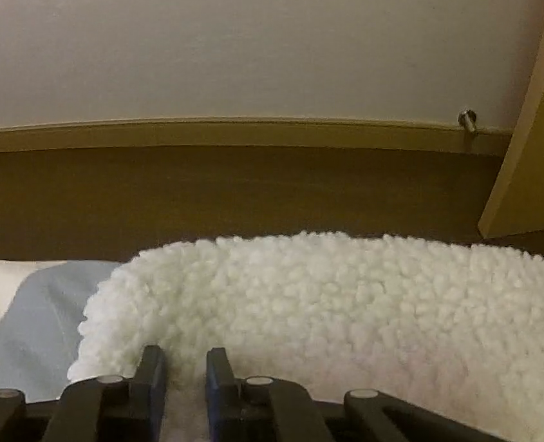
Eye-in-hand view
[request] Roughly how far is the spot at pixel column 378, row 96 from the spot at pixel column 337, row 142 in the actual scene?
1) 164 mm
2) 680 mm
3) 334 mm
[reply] 1)
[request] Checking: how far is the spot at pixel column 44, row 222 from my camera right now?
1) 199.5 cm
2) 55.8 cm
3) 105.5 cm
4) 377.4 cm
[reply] 3)
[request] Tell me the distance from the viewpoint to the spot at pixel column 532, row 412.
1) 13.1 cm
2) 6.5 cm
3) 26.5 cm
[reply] 1)
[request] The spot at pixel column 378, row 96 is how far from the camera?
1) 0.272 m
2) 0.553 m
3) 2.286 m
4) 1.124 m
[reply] 4)
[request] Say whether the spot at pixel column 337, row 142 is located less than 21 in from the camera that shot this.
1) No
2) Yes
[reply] 1)
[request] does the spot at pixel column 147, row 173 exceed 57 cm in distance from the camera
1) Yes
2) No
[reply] 1)
